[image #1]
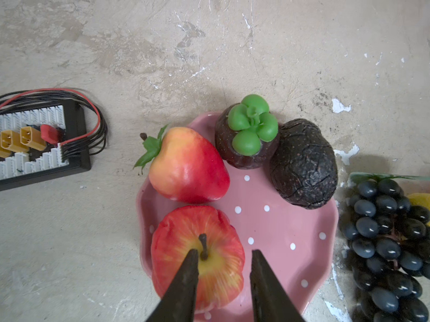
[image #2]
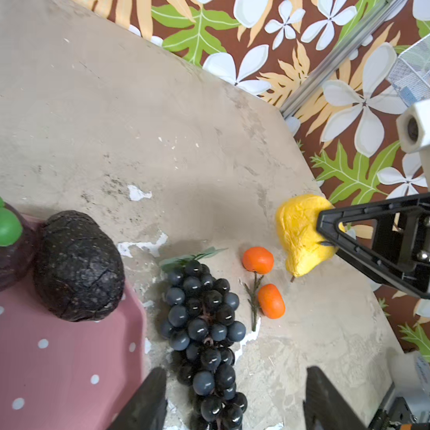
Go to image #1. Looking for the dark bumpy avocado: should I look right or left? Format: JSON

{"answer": "right"}

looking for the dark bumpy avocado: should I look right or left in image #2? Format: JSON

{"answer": "left"}

